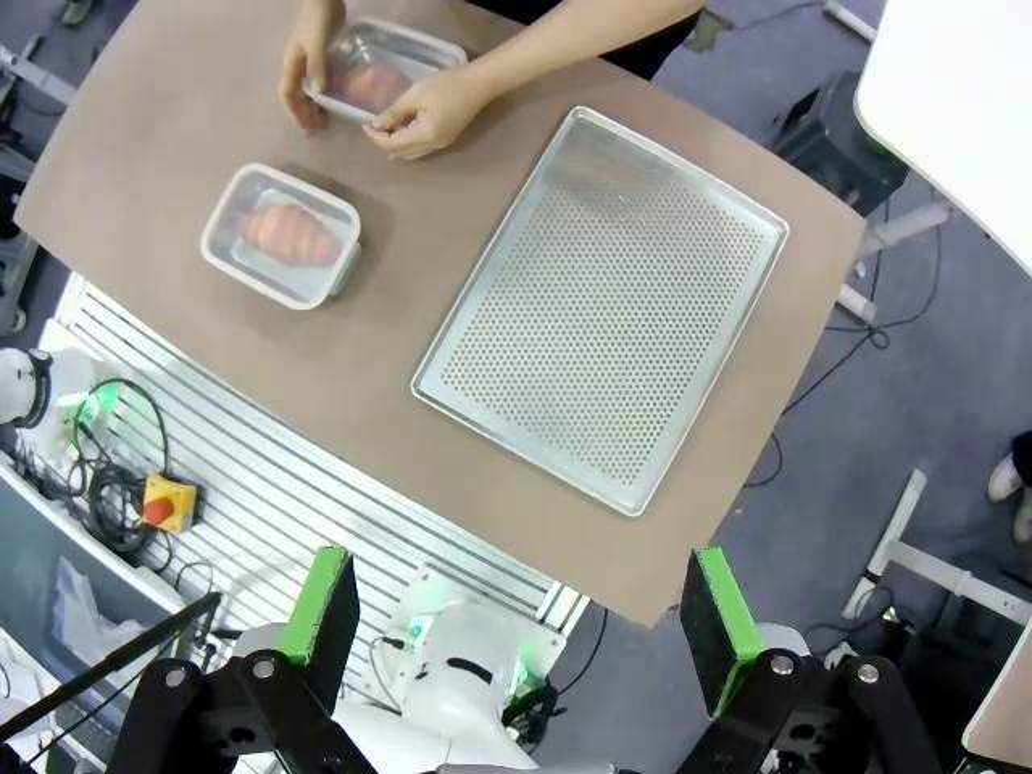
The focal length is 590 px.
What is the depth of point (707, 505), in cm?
66.8
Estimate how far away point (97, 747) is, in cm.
79.5
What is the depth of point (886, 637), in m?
1.52
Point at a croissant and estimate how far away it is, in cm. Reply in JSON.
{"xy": [284, 233], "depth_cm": 63.6}
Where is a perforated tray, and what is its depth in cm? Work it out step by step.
Pixel: (582, 345)
Edges: (489, 243), (717, 373)
Size in the image = √((717 - 489)² + (373 - 243)²) = 262 px
Real size ≈ 30.8 cm
Distance from the camera = focal length · real size / size in the image = 590 · 30.8 / 262 = 69.4 cm
